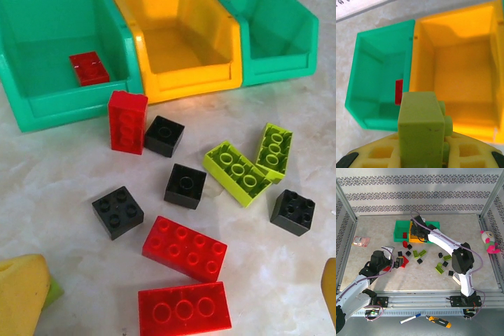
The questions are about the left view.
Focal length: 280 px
Gripper needs to face the red rectangular brick at column 184, row 308. What's the shift across and up/down?
Answer: left: 0.000 meters, then down: 0.103 meters
How far to go forward till I'm level with the red rectangular brick at column 184, row 308?
Answer: 0.064 meters
